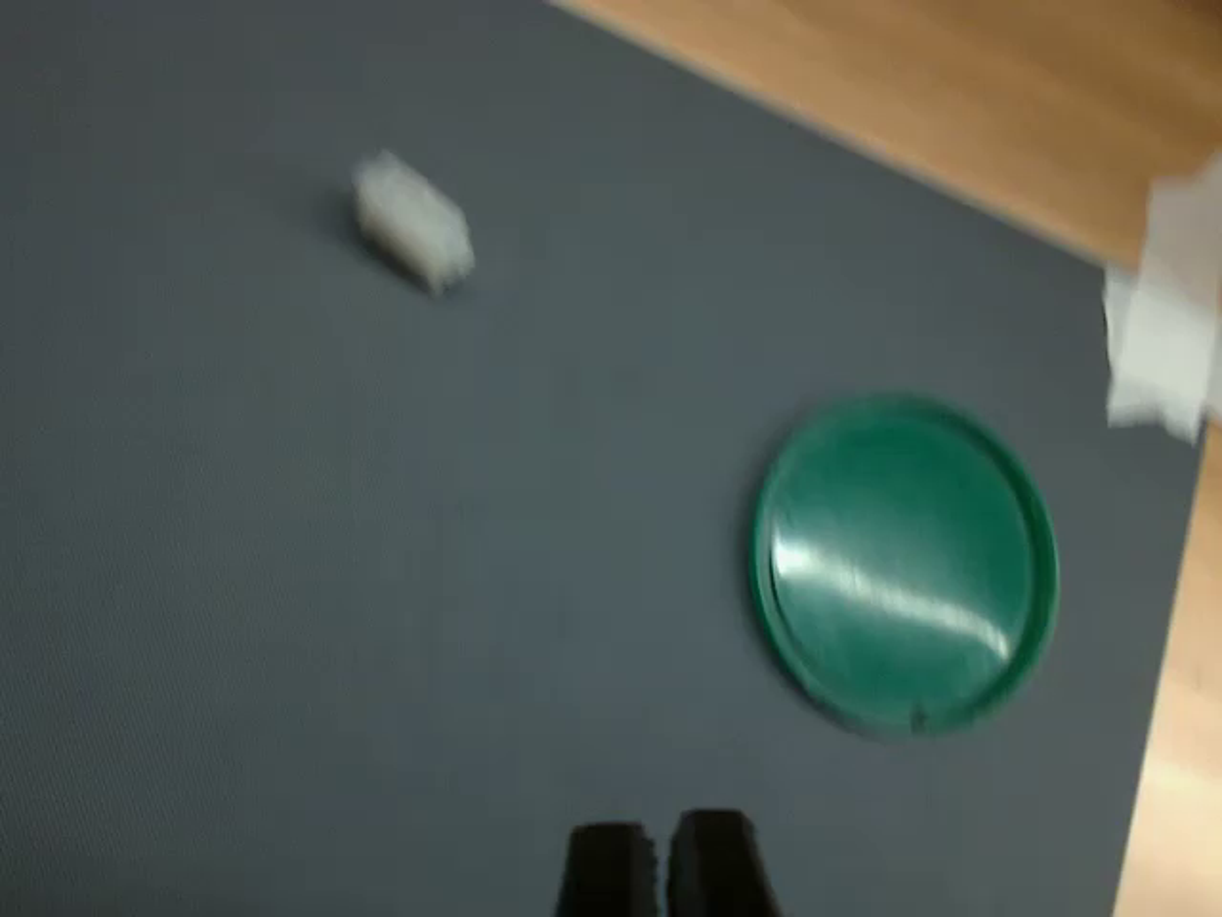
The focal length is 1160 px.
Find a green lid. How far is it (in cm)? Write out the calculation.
Position in the image: (905, 545)
Edge pixels: (904, 398), (904, 730)
Size in pixels = 730 - 398 = 332 px
Actual size ≈ 9.0 cm
Distance from the camera = focal length * actual size / size in pixels = 1160 * 9.0 / 332 = 31.4 cm
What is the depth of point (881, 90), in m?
0.347
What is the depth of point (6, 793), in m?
0.251
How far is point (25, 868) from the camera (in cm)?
24.9
